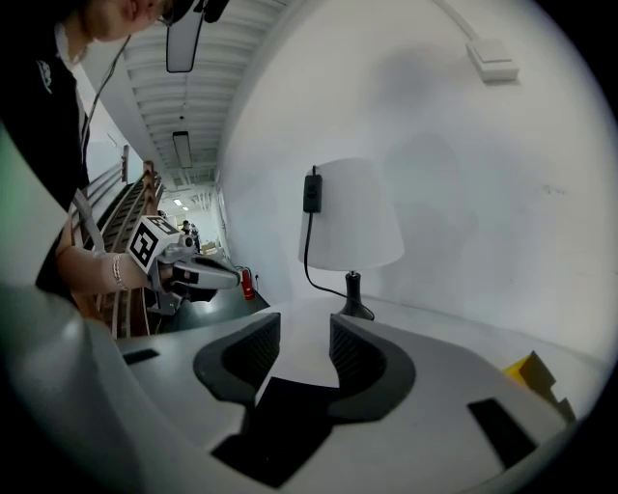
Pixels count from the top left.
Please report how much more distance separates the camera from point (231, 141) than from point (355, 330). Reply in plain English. Point (231, 141) sits 1.34 m further back.
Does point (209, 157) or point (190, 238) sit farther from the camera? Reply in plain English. The farther one is point (209, 157).
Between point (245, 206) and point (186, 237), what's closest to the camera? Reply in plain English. Point (186, 237).
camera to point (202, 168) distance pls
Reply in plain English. I'd say 2.45 m.
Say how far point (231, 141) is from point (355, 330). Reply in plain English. I get 2.09 m.
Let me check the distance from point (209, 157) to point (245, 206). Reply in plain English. Just about 2.26 m.
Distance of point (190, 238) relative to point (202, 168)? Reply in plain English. Roughly 3.38 m.
